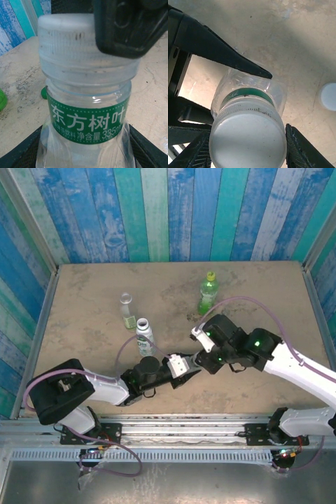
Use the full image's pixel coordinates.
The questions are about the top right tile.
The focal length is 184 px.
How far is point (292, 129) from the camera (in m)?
0.087
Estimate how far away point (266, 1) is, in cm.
28.8
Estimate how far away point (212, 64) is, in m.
0.288
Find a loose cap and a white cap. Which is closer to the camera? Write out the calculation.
Loose cap: at (333, 96), depth ≈ 25.8 cm
White cap: at (248, 147), depth ≈ 8.8 cm
Compare the depths: 8.8 < 25.8
Closer to the camera: white cap
